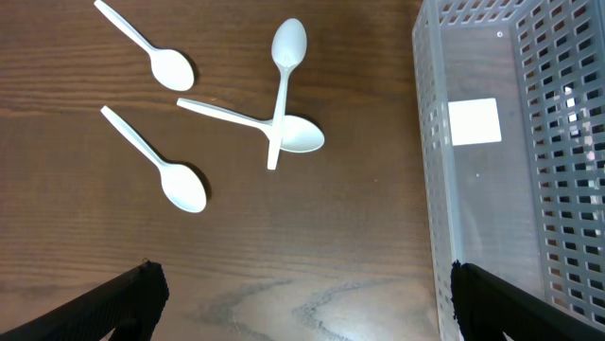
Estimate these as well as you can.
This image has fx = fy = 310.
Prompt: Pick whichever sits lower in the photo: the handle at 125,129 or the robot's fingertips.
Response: The robot's fingertips

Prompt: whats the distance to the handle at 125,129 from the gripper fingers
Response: 32 cm

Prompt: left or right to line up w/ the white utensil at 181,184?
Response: Left

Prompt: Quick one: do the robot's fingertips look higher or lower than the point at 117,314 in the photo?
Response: Higher

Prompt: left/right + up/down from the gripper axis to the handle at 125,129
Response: Left: 20 cm / down: 4 cm

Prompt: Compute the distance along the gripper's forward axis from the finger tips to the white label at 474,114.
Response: 24 cm

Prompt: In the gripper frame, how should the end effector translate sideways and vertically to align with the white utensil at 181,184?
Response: Left: 13 cm / down: 8 cm

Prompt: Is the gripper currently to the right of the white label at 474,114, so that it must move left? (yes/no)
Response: No

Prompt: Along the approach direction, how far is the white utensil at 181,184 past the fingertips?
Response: 21 cm

